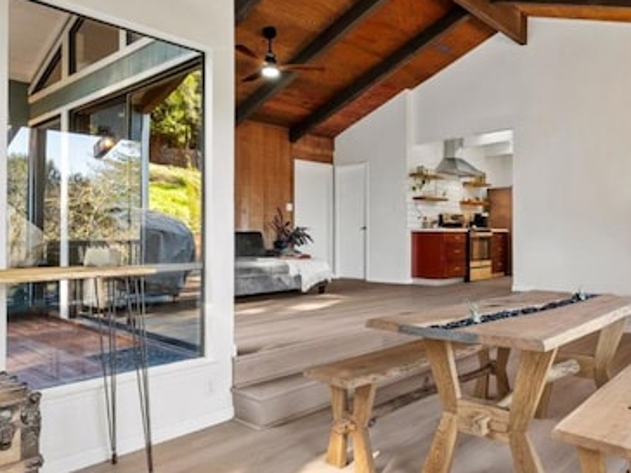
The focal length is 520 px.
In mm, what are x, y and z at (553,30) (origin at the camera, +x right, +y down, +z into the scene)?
(3075, -2658, 6216)

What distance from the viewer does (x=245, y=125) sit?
8.46m

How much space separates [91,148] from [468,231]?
6676 mm

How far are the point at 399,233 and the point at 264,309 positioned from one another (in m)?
3.36

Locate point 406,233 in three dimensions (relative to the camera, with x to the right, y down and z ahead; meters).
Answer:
(1.51, -0.05, 8.22)

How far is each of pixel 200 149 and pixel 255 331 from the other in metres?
1.71

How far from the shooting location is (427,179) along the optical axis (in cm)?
840

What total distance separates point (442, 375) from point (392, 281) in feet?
20.7

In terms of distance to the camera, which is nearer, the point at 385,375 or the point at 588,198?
the point at 385,375

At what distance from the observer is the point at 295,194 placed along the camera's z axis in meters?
9.10

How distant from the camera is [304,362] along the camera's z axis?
362 centimetres

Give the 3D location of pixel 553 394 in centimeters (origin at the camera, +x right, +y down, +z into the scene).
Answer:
(168, 111, 341)

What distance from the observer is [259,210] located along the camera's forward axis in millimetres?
8610

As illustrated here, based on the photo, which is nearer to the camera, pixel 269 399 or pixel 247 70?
pixel 269 399

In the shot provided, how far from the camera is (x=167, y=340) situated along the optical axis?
3213mm

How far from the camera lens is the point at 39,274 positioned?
2.16 m

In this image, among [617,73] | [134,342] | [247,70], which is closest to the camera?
[134,342]

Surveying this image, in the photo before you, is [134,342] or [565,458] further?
[134,342]

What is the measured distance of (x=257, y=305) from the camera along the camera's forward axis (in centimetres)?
601

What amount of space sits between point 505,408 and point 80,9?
2.73 m

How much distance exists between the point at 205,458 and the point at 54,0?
2.30m

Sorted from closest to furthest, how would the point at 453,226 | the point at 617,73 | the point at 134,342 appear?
the point at 134,342 < the point at 617,73 < the point at 453,226

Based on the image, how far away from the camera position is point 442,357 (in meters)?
2.18
